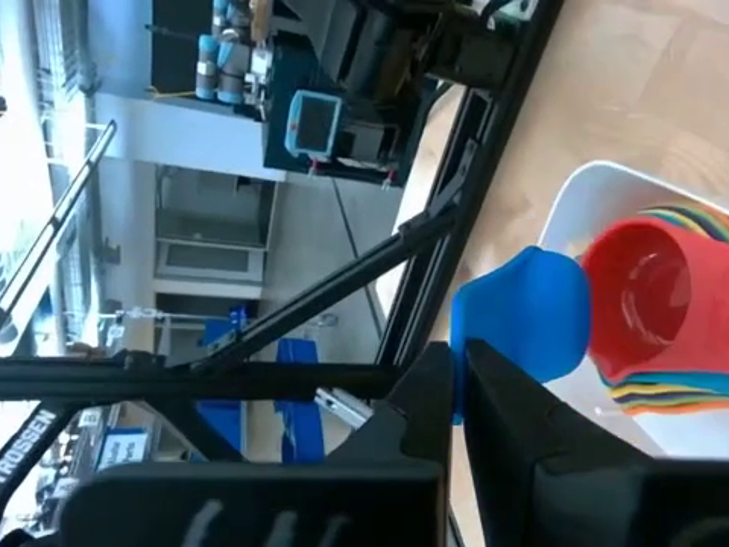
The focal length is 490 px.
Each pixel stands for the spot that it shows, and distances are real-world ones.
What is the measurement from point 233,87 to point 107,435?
2.148 m

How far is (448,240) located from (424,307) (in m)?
0.083

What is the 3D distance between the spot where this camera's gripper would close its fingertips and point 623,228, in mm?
122

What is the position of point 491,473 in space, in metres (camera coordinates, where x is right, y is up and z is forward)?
(0.020, -0.031, 0.074)

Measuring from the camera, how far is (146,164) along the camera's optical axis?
500.0 centimetres

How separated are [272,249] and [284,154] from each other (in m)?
3.140

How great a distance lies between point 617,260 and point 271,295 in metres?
5.326

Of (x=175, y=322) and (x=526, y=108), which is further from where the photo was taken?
(x=175, y=322)

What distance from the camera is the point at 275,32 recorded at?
2.221m

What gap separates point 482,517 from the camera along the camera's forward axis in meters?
0.081

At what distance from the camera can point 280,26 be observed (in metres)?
2.225

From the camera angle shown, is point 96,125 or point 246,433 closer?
point 246,433

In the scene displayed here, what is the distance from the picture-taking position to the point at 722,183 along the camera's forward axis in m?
0.219

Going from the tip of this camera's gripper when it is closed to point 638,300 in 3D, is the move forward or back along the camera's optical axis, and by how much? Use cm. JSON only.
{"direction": "forward", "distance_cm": 7.7}

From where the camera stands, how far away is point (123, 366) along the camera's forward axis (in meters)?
0.479

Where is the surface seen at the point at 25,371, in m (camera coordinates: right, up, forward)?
(-0.301, -0.087, 0.456)

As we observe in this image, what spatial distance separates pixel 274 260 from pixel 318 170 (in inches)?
121.27

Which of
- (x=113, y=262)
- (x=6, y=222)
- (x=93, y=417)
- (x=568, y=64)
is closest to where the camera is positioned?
(x=568, y=64)

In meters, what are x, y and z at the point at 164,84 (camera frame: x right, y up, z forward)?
(-1.613, 1.536, 4.117)

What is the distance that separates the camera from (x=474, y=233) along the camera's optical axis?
44.7 centimetres

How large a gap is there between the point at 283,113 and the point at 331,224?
5.789 feet

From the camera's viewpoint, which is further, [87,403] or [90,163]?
[90,163]

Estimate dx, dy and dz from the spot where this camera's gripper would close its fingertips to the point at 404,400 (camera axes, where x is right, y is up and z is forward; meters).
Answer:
(-0.013, 0.000, -0.034)

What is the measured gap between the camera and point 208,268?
17.013 feet

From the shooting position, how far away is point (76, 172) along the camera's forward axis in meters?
4.688

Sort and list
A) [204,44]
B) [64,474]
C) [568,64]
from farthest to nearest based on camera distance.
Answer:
1. [64,474]
2. [204,44]
3. [568,64]

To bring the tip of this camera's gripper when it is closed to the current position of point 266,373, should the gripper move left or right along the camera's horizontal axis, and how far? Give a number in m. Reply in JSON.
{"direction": "left", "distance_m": 0.119}
